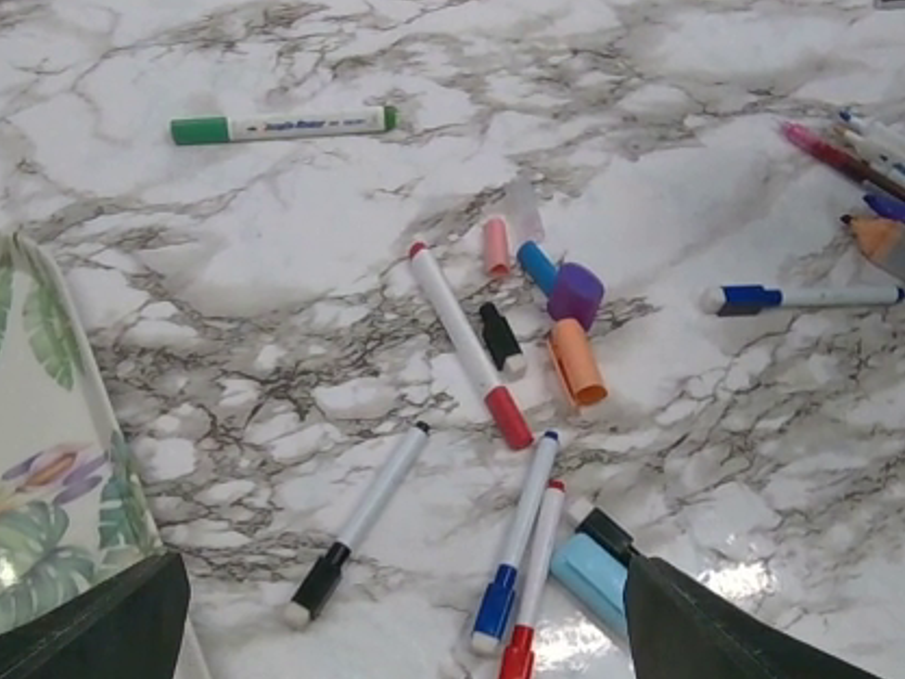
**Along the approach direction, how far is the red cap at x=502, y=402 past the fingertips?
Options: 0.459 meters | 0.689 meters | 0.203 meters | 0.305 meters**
0.203 meters

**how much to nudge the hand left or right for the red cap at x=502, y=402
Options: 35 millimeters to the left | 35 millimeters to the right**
35 millimeters to the right

